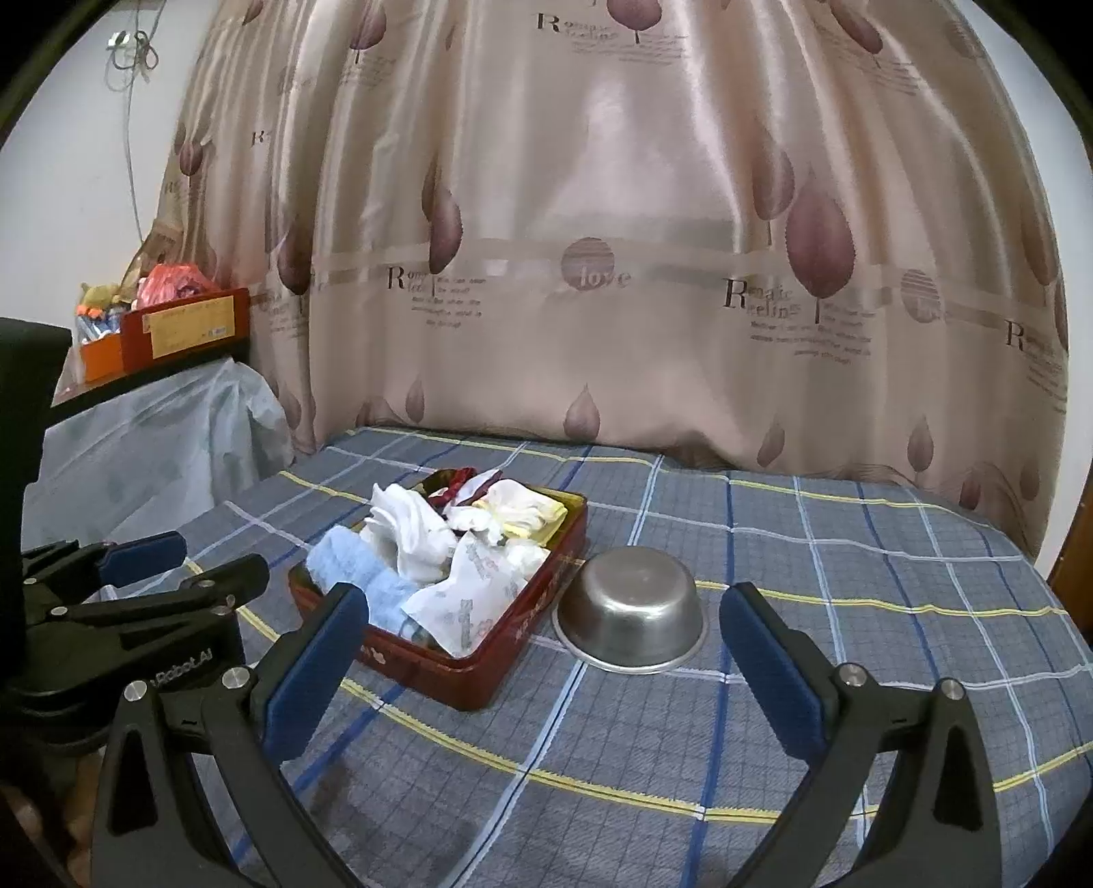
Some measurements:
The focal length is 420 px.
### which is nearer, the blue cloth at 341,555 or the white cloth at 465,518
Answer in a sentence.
Checking the blue cloth at 341,555 against the white cloth at 465,518, the one with less depth is the blue cloth.

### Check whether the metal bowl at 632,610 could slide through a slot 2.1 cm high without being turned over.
Nope

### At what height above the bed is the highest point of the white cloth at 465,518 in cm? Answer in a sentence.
Measured up from the bed, the highest point of the white cloth at 465,518 is at 6.6 cm.

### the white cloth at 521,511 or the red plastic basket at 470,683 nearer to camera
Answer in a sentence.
Of the white cloth at 521,511 and the red plastic basket at 470,683, the lower depth value goes to the red plastic basket.

